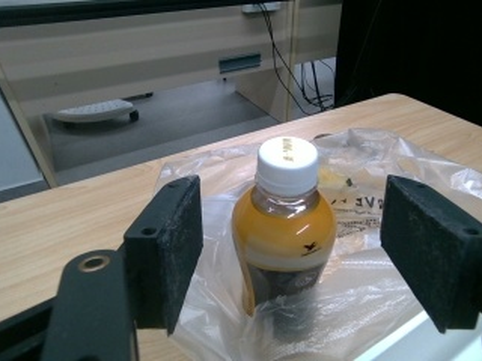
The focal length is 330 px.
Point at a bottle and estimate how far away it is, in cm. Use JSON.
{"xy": [285, 226], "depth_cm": 16.2}
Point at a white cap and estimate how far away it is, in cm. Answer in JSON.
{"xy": [285, 161], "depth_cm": 15.2}
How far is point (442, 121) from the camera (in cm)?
55.3
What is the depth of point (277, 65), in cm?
161.5
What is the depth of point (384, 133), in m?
0.336
